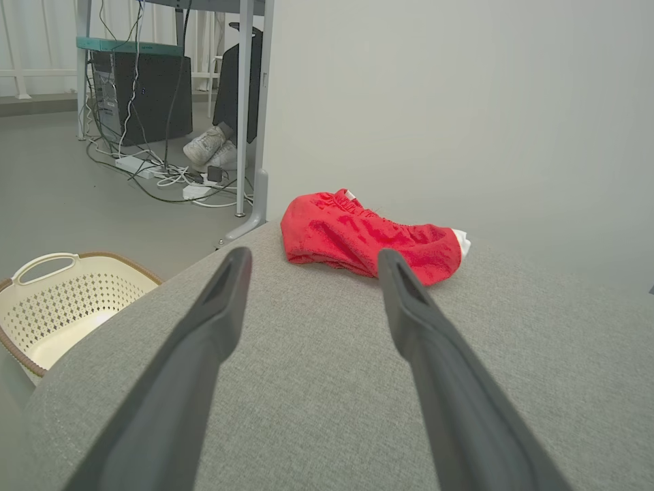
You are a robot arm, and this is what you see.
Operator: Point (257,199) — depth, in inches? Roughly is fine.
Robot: Around 42 inches.
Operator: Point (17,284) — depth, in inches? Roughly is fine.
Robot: Around 22 inches.
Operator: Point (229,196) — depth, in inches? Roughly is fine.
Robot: Around 53 inches.
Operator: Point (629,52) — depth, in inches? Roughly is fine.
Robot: Around 21 inches.
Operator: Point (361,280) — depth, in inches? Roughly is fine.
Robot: Around 13 inches.
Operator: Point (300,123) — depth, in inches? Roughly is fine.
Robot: Around 35 inches.
